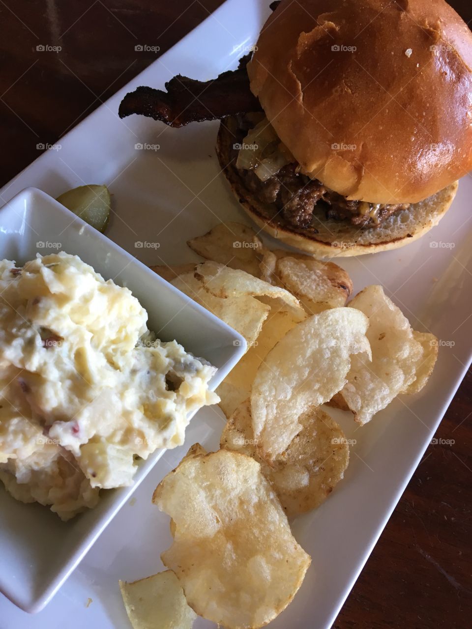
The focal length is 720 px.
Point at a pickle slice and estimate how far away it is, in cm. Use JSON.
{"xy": [89, 204], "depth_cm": 31.4}
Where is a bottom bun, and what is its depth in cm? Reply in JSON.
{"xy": [330, 228], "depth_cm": 32.9}
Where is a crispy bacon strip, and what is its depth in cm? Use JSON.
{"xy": [192, 99], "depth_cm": 32.2}
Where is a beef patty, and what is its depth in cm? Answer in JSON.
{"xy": [308, 195], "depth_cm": 31.9}
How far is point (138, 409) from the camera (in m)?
0.23
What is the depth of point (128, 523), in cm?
28.9
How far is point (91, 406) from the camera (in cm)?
22.5
